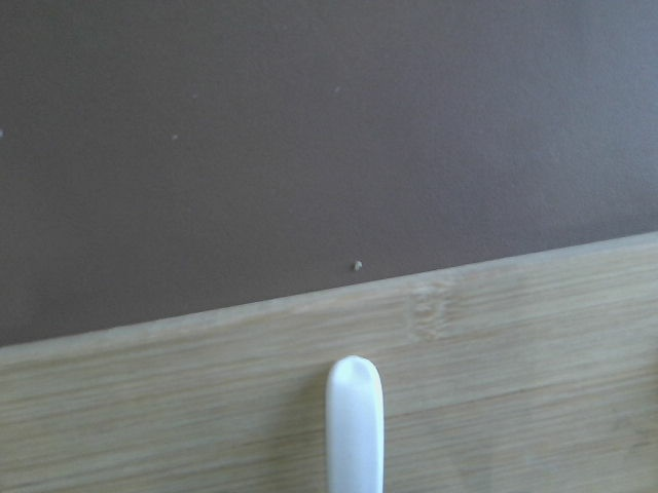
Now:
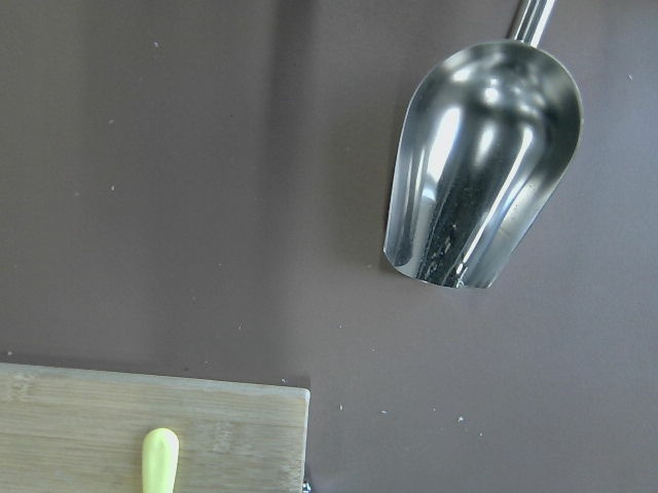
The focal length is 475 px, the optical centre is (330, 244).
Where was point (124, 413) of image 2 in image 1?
[634, 307]
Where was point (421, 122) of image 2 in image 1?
out of view
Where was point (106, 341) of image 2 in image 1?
[532, 196]
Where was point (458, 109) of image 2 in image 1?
out of view
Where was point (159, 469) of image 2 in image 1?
out of view
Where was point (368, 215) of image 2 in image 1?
out of view
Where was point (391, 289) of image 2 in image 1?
out of view
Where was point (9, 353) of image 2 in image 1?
[358, 265]
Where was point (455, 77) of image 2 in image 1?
out of view
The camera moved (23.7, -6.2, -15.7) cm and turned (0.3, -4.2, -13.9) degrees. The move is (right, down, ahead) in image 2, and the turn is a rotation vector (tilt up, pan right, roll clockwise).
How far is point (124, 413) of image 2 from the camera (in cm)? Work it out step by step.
Match in image 1: (634, 307)
Lens distortion: small
Without the rotation = (634, 307) rotated by (-0.3, 4.2, 13.9) degrees = (659, 392)
Disparity in x = 659 - 124 = 535 px
Pixels from centre = 659 - 330 = 329 px
Depth = (focal length * move right - pixels from centre * move ahead) / disparity = (475 * 23.7 - 329 * (-15.7)) / 535 = (11257.5 - (-5165.3)) / 535 = 16422.8 / 535 = 30.7 cm
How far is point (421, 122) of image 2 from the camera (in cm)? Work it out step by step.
Match in image 1: out of view, so can't triangulate
Estimated depth: about 27.1 cm
